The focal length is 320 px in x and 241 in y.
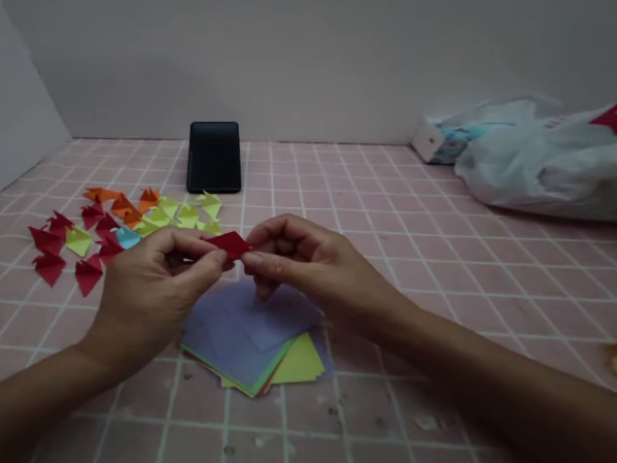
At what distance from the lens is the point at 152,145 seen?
20.07 inches

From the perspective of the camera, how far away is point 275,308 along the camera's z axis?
0.300 m

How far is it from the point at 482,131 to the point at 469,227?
20.5 cm

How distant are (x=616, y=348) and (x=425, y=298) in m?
0.142

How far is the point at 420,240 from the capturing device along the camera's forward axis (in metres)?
0.426

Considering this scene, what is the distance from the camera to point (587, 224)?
504mm

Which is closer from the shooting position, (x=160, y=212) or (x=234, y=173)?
(x=160, y=212)

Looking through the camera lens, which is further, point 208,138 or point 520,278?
point 208,138

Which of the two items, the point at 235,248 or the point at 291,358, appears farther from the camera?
the point at 291,358

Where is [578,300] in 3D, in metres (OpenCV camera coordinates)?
(0.244, 0.081, 0.398)

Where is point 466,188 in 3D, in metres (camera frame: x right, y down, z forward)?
(0.214, -0.085, 0.528)

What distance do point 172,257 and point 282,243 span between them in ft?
0.302

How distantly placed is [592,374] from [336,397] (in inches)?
8.03

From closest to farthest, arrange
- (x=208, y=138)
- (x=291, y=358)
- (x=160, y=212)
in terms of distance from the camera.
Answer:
(x=291, y=358)
(x=160, y=212)
(x=208, y=138)

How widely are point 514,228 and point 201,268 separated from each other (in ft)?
1.338

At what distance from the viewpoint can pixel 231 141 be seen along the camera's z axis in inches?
18.29

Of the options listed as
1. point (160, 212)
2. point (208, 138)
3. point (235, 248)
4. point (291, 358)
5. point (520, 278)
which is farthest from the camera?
point (208, 138)

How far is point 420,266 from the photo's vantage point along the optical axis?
1.292 feet

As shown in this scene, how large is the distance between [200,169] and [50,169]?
9.83 inches

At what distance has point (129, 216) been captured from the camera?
35.1cm

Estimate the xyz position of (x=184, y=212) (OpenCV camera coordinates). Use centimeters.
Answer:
(-15.7, -3.1, 38.2)

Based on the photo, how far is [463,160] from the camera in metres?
0.540

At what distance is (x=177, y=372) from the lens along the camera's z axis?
0.829ft
